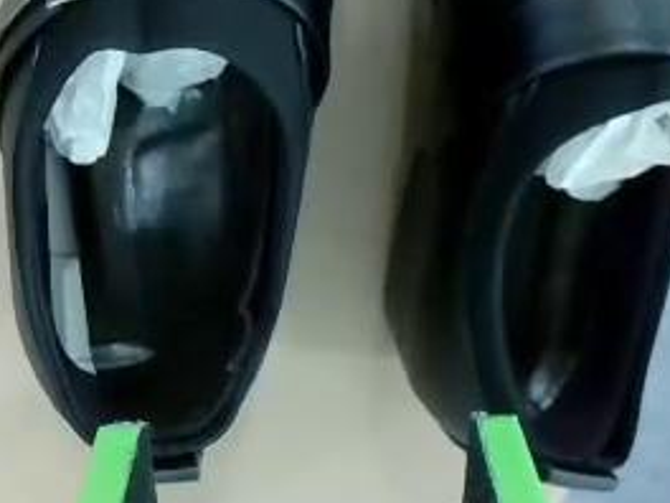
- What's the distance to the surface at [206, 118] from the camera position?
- 9.7 in
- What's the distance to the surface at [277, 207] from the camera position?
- 8.5 in
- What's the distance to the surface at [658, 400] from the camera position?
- 59.6 in
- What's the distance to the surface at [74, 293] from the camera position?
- 9.4 in
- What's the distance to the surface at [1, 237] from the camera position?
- 11.1 in
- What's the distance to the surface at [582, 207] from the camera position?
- 10.2 in
